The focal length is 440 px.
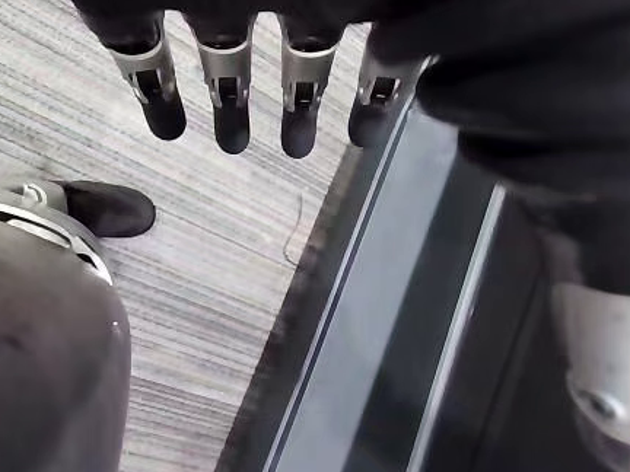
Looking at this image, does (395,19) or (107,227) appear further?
(107,227)

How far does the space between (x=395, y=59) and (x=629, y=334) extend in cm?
6.5

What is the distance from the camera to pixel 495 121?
0.07 meters

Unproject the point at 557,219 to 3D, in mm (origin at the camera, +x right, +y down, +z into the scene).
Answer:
(40, -3, 77)

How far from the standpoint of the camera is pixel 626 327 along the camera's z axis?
0.274 feet

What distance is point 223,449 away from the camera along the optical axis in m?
0.61

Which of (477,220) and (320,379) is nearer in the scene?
(320,379)

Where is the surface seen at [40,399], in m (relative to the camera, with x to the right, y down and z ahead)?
(-0.075, 0.045, 0.115)

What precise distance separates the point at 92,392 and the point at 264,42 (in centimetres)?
57.7

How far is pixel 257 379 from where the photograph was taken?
626mm

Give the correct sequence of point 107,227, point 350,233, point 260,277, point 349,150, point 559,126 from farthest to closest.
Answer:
point 349,150, point 260,277, point 350,233, point 107,227, point 559,126

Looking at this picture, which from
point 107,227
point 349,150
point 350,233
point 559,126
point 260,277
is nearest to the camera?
point 559,126

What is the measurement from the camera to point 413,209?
59.7cm

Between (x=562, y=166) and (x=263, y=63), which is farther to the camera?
(x=263, y=63)

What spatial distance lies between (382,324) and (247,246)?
211 millimetres

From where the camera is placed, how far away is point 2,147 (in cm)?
48.5

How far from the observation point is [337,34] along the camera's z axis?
11.9 centimetres

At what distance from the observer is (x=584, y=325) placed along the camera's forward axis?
0.09 meters

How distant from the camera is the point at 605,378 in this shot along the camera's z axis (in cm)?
9.3

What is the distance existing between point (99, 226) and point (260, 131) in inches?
9.95

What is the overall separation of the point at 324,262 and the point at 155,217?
0.775ft

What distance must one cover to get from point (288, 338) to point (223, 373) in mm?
102

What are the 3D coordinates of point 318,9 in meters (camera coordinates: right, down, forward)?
(0.000, -0.038, 0.078)
